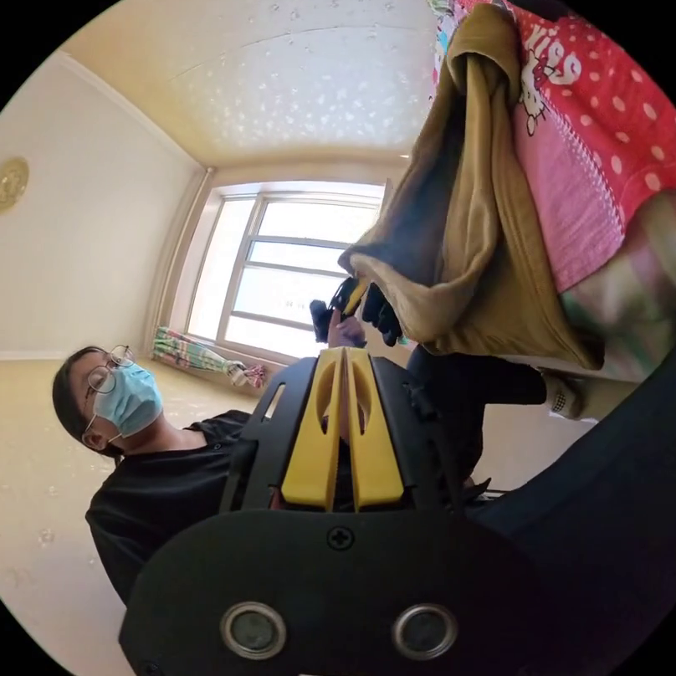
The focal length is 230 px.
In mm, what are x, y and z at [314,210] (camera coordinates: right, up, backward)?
(-226, 1258, -2128)

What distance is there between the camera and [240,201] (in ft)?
7.738

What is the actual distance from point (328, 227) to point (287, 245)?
16.82 inches

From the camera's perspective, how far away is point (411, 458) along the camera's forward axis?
0.064 metres

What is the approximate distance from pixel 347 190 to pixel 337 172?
0.195 m

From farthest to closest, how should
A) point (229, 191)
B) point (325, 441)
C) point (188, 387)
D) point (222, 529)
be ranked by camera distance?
point (229, 191), point (188, 387), point (325, 441), point (222, 529)

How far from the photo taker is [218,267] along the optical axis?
236.3 centimetres

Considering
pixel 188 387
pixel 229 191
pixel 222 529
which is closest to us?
pixel 222 529

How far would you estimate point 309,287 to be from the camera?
2061mm

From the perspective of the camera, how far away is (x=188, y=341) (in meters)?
1.959

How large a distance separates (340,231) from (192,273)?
173.4 centimetres

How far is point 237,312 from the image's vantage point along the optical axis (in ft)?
7.273

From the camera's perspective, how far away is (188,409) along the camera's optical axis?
1284 mm

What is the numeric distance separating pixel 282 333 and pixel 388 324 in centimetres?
133.0

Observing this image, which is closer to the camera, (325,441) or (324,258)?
(325,441)

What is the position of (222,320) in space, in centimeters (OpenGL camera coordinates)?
(-118.1, 19.9, -224.3)

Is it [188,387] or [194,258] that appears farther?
[194,258]

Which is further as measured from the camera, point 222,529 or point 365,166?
point 365,166

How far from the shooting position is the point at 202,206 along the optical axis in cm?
219.8

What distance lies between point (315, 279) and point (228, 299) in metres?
0.946

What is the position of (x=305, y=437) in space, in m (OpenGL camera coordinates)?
(-0.011, -0.032, -0.072)

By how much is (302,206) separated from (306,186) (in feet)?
0.707

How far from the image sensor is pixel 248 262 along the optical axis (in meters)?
2.214
